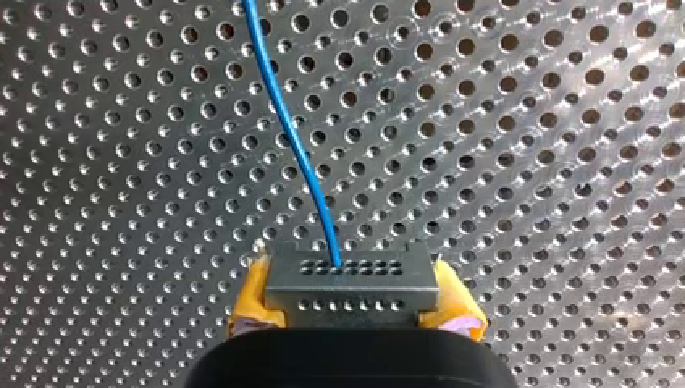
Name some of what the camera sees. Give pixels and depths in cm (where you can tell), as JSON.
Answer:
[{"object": "blue cable", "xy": [298, 149]}, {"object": "grey connector", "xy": [353, 277], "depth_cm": 11.8}]

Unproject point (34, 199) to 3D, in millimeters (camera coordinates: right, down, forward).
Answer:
(-203, -5, 320)

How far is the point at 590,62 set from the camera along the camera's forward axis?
0.23 meters

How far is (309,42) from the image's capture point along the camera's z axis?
24.8 centimetres

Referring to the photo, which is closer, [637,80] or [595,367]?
[637,80]

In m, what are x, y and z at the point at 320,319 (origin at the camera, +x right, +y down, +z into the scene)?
(-0.006, 0.027, 0.119)

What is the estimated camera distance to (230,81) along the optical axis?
264mm

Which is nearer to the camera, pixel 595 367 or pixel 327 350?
pixel 327 350

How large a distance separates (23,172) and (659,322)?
0.41 meters

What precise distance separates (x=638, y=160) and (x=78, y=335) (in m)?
0.39

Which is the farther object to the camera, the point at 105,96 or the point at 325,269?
the point at 105,96

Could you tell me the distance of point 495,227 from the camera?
0.916ft

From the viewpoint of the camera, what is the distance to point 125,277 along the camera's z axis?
13.40 inches

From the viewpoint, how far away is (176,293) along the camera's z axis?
0.34m

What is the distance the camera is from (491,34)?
0.768ft

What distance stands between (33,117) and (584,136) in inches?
12.28

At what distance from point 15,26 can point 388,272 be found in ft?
0.88

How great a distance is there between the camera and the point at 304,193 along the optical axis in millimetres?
288
